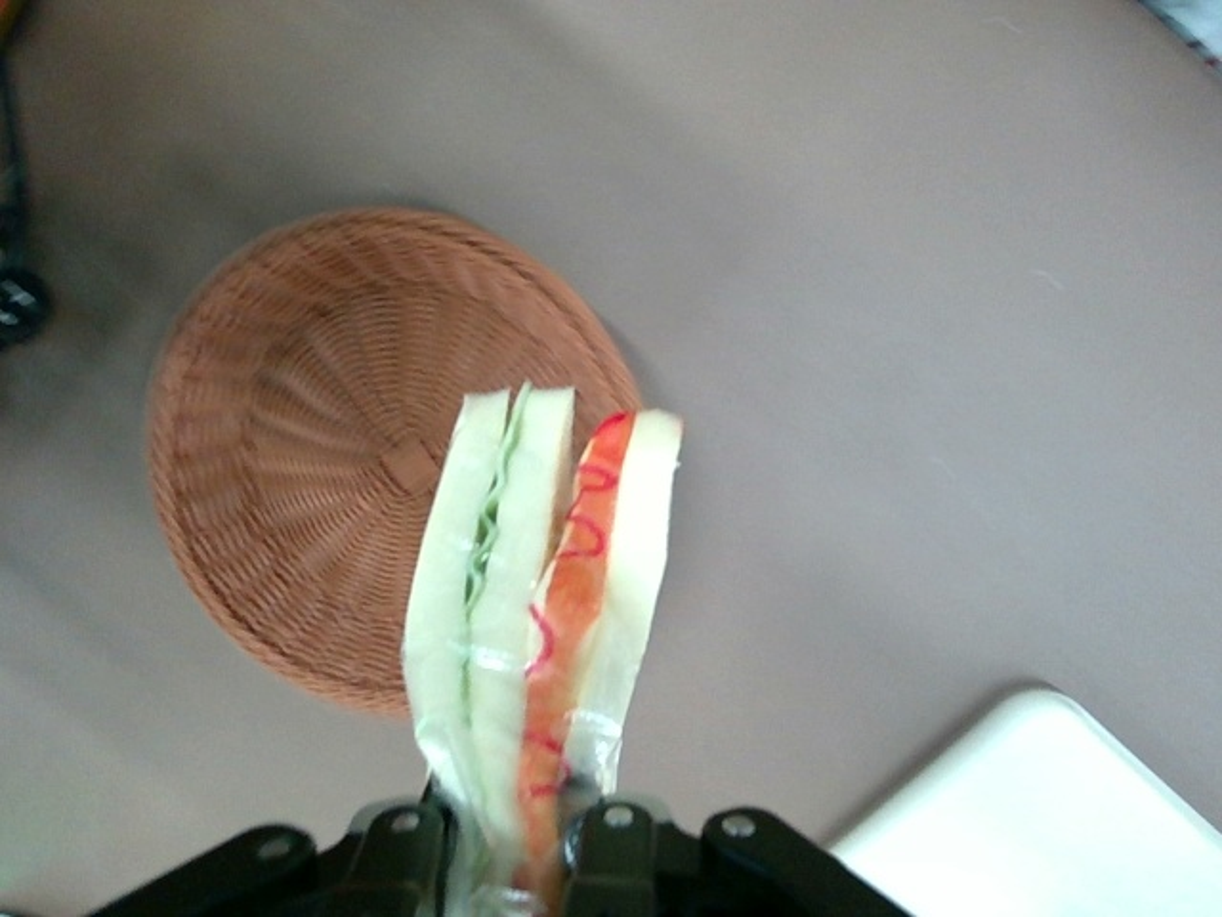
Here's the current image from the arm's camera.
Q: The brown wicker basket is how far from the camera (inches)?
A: It's about 17.8 inches away.
